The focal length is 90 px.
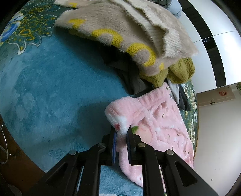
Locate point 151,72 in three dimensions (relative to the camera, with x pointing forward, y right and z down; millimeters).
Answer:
(168, 62, -61)

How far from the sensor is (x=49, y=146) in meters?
0.098

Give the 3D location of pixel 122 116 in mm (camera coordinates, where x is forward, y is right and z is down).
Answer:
(117, 3, 16)

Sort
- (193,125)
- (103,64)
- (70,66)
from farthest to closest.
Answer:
1. (193,125)
2. (103,64)
3. (70,66)

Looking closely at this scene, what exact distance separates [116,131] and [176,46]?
0.596 feet

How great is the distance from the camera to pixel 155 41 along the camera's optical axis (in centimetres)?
12.5

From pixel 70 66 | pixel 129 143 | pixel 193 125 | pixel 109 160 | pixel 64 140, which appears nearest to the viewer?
pixel 109 160

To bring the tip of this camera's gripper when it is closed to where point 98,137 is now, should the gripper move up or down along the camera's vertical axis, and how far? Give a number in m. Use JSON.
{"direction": "down", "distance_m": 0.023}

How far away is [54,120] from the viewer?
11.3cm

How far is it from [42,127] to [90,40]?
20.4cm

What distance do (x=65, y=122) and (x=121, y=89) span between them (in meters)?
0.133

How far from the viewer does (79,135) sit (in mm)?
132

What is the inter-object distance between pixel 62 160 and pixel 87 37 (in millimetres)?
182

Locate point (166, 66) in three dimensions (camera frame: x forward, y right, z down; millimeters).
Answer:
(168, 98, -79)

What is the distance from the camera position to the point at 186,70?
276 millimetres

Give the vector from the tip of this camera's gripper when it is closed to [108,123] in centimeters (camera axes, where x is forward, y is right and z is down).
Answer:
(3.9, -2.0, 0.3)

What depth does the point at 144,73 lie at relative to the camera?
18.4 cm

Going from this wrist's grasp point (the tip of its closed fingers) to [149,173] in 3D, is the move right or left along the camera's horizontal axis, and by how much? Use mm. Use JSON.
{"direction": "right", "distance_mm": 20}

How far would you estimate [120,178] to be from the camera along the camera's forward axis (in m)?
0.159

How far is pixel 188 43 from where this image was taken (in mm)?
133

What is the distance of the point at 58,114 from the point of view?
11.8 centimetres

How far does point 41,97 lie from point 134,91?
0.606 ft

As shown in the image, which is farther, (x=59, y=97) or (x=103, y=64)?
(x=103, y=64)

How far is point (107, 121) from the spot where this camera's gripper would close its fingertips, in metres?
0.044

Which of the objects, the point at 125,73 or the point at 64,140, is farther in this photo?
the point at 125,73

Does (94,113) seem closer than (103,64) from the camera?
Yes

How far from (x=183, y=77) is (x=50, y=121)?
403mm
